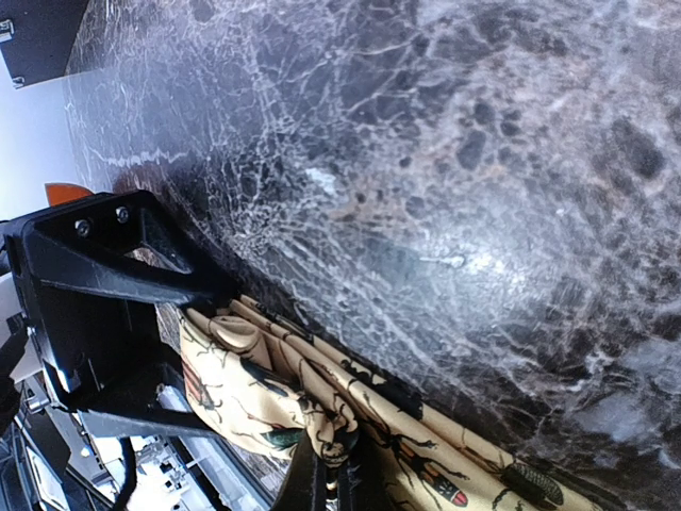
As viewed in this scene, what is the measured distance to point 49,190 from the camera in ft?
0.773

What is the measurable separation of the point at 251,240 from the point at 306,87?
0.164 ft

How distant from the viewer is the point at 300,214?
81 mm

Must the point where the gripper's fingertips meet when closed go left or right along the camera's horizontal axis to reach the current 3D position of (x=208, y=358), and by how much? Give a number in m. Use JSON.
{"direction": "left", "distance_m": 0.035}

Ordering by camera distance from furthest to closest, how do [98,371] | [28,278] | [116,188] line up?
1. [116,188]
2. [98,371]
3. [28,278]

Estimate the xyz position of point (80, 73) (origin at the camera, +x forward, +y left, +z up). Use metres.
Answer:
(0.260, 0.238, 0.173)

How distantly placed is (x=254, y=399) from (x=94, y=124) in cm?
28.8

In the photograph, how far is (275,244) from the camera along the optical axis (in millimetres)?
94

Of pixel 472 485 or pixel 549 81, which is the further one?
pixel 472 485

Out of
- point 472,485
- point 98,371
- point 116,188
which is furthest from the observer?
point 116,188

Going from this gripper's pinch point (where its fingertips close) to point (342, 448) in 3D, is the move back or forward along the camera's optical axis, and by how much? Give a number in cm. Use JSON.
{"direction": "back", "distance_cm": 2.1}

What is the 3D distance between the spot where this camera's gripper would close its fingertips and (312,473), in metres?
0.025

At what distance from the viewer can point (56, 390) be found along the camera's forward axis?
13.3cm

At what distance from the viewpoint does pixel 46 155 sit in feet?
1.600

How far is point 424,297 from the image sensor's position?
0.208 ft

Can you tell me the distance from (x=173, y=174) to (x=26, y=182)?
1.962 ft

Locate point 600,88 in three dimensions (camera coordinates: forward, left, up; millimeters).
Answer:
(31, -31, 19)

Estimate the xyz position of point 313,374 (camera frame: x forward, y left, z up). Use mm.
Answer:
(86, 4, -29)

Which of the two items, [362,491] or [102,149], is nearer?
[362,491]

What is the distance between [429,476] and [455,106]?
6.9 cm

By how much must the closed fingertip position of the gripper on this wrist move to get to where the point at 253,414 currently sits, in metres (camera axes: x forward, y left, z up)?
(-0.003, 0.021, 0.009)

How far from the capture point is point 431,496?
0.211 feet

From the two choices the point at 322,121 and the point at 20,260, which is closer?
the point at 322,121

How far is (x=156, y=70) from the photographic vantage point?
116 mm

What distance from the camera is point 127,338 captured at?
16.5 centimetres

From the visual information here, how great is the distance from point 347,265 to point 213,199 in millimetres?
59
